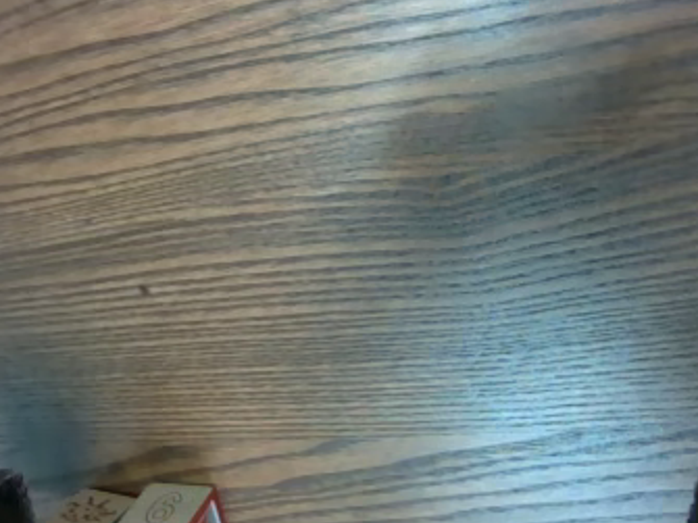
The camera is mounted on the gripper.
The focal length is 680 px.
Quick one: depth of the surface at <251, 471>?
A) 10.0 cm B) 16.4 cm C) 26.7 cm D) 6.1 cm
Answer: C
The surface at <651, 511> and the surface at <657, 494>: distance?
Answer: 0.7 cm.
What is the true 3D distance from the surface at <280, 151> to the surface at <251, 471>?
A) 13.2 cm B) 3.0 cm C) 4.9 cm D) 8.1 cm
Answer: A
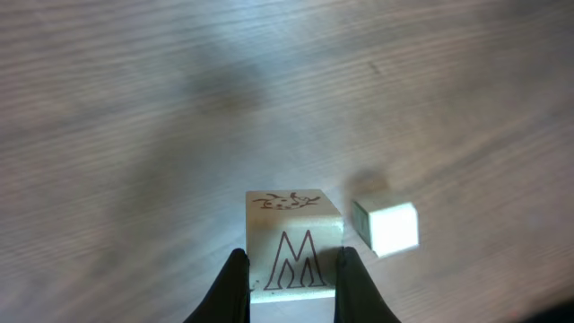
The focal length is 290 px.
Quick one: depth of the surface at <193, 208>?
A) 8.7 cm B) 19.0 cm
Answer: B
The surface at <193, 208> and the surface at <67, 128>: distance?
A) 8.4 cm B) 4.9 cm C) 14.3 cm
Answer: A
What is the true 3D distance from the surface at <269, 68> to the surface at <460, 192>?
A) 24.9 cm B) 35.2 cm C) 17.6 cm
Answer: C
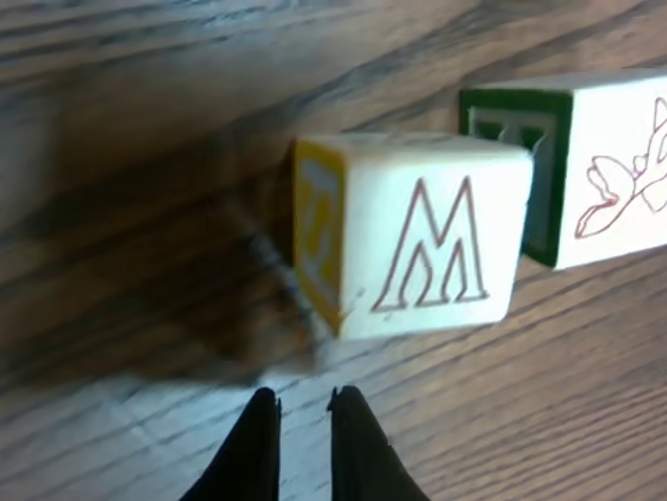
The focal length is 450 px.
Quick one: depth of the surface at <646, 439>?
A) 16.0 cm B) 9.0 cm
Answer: A
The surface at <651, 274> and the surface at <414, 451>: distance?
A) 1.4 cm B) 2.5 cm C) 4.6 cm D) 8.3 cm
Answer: D
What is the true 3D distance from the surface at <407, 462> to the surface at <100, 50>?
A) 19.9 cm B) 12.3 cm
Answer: B
